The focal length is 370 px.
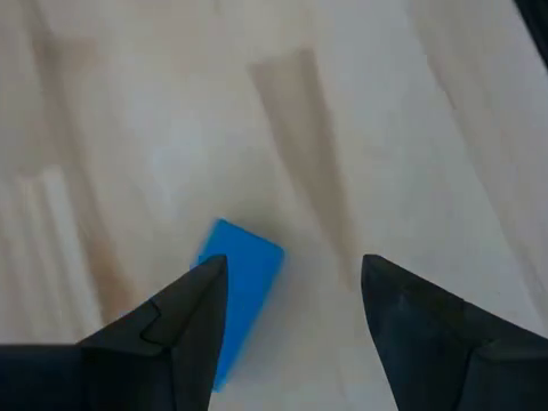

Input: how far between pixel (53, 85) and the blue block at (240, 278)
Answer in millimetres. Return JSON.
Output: {"result_mm": 125}
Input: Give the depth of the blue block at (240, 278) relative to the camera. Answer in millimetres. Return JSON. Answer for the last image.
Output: {"result_mm": 148}
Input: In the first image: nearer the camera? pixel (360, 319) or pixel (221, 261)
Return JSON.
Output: {"result": "pixel (221, 261)"}
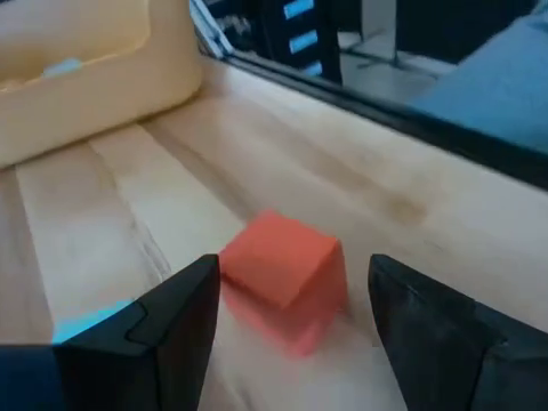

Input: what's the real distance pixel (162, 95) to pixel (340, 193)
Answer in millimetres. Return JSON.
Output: {"result_mm": 160}
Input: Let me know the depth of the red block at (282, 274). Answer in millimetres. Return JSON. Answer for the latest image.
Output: {"result_mm": 104}
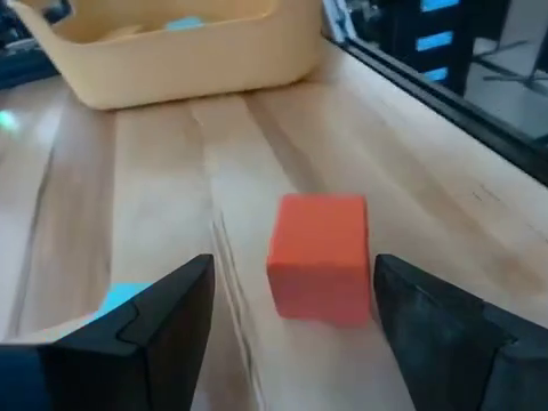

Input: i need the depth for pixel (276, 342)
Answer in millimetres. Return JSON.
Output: {"result_mm": 119}
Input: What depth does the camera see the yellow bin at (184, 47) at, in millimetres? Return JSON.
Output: {"result_mm": 234}
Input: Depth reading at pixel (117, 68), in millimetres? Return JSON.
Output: {"result_mm": 242}
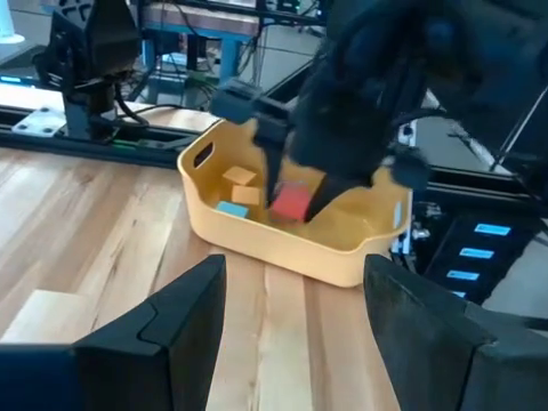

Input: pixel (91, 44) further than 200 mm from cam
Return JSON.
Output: {"result": true}
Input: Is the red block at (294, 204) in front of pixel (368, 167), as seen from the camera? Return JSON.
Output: {"result": false}
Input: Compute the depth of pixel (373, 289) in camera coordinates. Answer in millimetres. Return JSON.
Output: {"result_mm": 97}
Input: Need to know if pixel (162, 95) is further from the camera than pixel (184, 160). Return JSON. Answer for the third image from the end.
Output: {"result": true}
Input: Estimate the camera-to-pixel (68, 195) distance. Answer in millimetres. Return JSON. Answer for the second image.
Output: {"result_mm": 214}
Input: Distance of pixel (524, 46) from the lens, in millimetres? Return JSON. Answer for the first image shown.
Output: {"result_mm": 184}
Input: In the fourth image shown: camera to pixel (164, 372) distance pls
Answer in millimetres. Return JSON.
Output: {"result_mm": 57}
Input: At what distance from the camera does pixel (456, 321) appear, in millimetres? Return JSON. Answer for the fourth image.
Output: {"result_mm": 68}
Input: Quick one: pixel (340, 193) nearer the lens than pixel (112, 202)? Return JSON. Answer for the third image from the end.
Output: {"result": true}
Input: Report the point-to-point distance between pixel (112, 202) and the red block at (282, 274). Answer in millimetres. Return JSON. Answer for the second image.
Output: {"result_mm": 134}
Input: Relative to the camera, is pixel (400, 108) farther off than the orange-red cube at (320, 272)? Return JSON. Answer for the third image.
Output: {"result": true}
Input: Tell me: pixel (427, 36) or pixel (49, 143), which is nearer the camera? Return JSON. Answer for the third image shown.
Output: {"result": "pixel (49, 143)"}
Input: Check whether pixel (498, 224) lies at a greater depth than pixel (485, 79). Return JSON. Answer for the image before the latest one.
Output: {"result": false}
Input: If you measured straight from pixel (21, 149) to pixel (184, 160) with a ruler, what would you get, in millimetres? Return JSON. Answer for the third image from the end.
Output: {"result_mm": 127}
